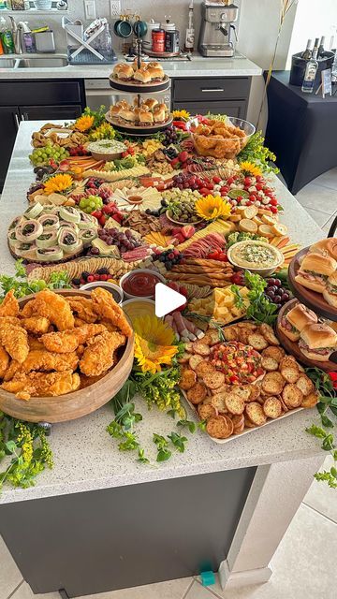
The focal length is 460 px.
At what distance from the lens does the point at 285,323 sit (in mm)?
1336

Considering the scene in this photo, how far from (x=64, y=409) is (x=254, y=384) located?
49 cm

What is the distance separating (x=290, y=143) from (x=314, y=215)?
0.66m

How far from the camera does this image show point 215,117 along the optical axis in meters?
2.85

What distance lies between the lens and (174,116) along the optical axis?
303cm

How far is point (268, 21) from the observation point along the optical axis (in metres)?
4.37

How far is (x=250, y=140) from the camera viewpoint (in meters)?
2.64

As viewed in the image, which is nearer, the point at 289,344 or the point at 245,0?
the point at 289,344

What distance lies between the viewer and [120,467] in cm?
107

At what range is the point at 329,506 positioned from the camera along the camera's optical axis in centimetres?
201

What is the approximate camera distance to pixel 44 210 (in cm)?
191

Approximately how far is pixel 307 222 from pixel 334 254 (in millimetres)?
1004

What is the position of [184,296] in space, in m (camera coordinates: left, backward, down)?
(-0.05, -1.53, -0.01)

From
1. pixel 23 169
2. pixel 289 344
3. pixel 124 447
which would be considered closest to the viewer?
pixel 124 447

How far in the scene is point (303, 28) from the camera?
4.43 metres

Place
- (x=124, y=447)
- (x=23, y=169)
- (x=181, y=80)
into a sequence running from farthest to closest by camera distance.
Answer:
(x=181, y=80) > (x=23, y=169) > (x=124, y=447)

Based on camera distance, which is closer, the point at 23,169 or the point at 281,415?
the point at 281,415

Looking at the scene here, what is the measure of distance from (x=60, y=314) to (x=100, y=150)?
5.32 ft

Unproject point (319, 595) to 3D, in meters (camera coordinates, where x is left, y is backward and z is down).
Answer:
(-0.57, -1.74, 1.12)

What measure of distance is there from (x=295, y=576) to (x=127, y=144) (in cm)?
226

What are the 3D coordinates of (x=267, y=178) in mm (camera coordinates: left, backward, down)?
(-536, -2506, -658)

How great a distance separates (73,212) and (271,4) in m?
3.68
